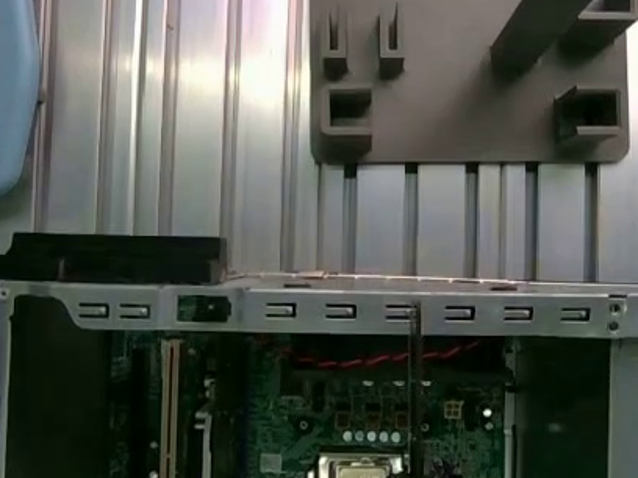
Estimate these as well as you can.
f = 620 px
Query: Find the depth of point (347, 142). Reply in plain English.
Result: The z-distance from the camera to point (347, 142) is 371 mm.
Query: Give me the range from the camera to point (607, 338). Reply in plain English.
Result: The z-distance from the camera to point (607, 338) is 225 mm.
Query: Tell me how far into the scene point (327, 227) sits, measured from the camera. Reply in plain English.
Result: The distance between the lens and point (327, 227) is 401 mm.
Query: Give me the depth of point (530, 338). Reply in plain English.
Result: The range from the camera to point (530, 338) is 358 mm.
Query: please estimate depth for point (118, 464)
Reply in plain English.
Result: The scene depth at point (118, 464) is 388 mm.
